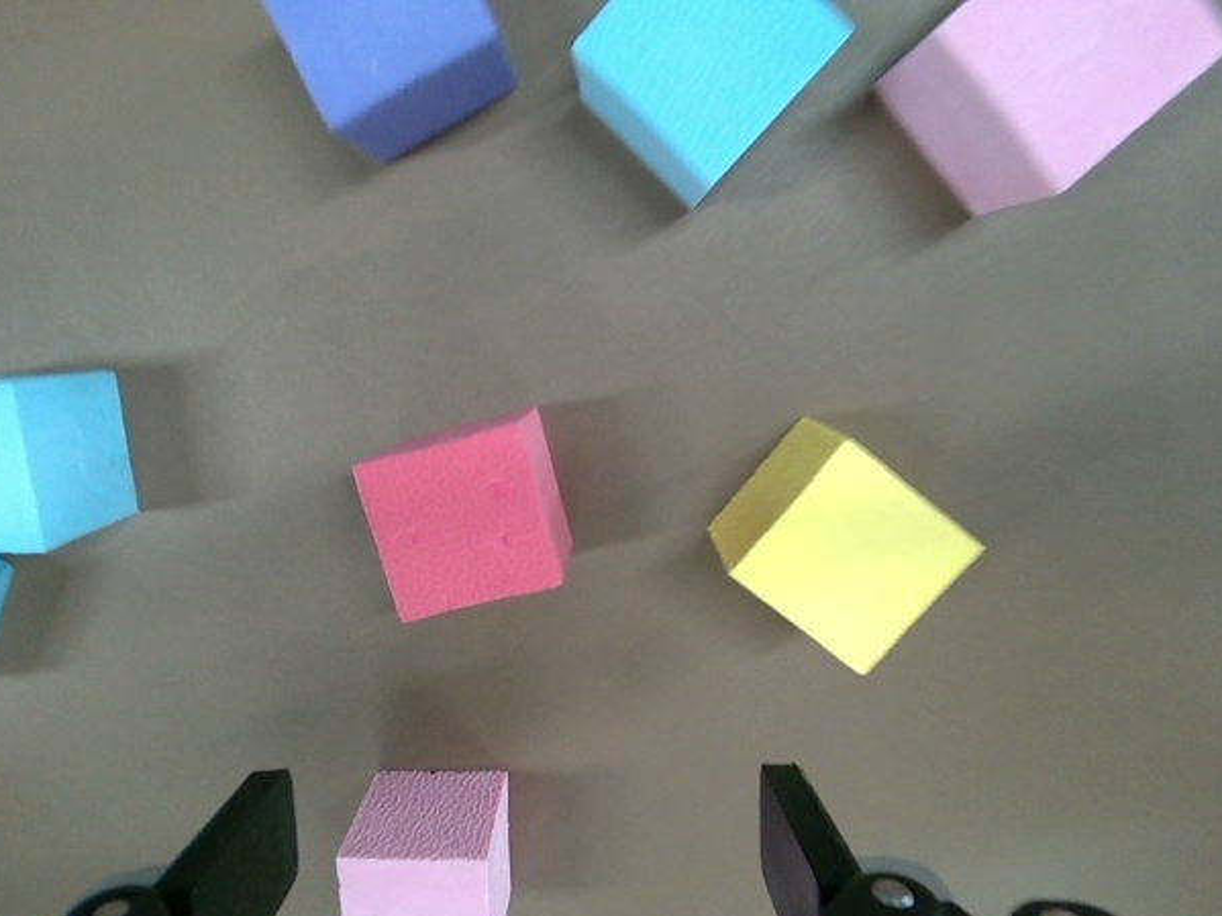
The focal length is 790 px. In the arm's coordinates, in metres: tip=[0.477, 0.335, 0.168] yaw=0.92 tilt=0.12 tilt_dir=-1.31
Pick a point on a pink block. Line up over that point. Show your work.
Pink block: pixel (464, 500)
Spot straight below the gripper: (579, 550)
Gap right in the image ~ -0.035 m
Gap up in the image ~ 0.035 m
Image right, in the arm's axes = (cos(yaw), sin(yaw)) = (cos(0.92), sin(0.92)) = (0.606, 0.796)
Image up, in the arm's axes = (-sin(yaw), cos(yaw)) = (-0.796, 0.606)
Move = gap right * image right + gap up * image up = -0.035 * (0.606, 0.796) + 0.035 * (-0.796, 0.606) = (-0.049, -0.007) m
Target = tip + move = (0.477, 0.335) + (-0.049, -0.007) = (0.428, 0.328) m
Distance to move = sqrt((-0.049)**2 + (-0.007)**2) = 0.049 m
Lined up before moving (within 0.02 m)? 0.049 >= 0.02, so no
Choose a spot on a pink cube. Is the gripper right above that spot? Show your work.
Pink cube: pixel (423, 868)
Spot straight below the gripper: (579, 550)
Gap right in the image ~ -0.057 m
Gap up in the image ~ -0.110 m
Image right, in the arm's axes = (cos(yaw), sin(yaw)) = (cos(0.92), sin(0.92)) = (0.606, 0.796)
Image up, in the arm's axes = (-sin(yaw), cos(yaw)) = (-0.796, 0.606)
Move = gap right * image right + gap up * image up = -0.057 * (0.606, 0.796) + (-0.110) * (-0.796, 0.606) = (0.053, -0.112) m
Target = tip + move = (0.477, 0.335) + (0.053, -0.112) = (0.530, 0.223) m
Distance to move = sqrt(0.053**2 + (-0.112)**2) = 0.124 m
Lined up (within 0.02 m)? 0.124 >= 0.02, so no
